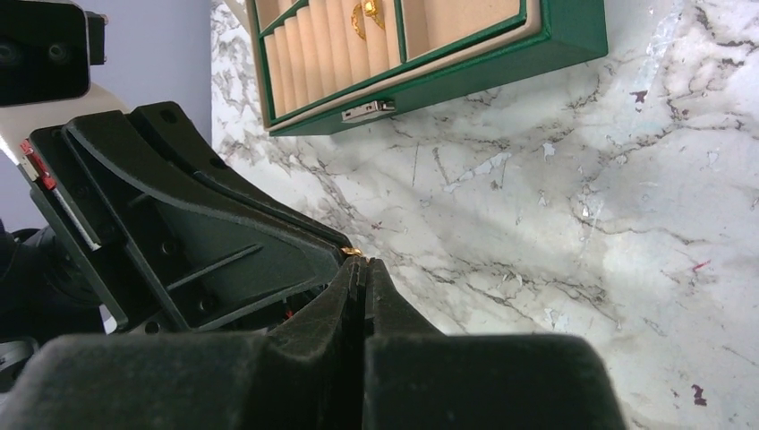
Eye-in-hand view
aligned with the green jewelry box located at (362, 60) within 0.028 m? -> yes
Measured only along the gripper's pointing direction, how far away from the fingertips is the green jewelry box located at (362, 60), in m? Number only. -> 0.128
